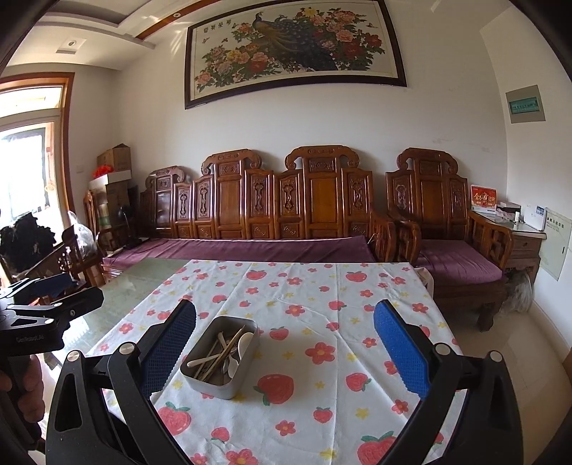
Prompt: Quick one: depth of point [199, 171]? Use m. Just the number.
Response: 1.71

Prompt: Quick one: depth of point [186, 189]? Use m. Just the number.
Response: 1.73

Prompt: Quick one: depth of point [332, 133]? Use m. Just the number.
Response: 1.41

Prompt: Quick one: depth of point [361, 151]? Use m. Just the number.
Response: 1.41

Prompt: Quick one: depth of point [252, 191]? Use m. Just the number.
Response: 1.59

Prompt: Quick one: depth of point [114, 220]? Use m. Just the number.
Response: 1.61

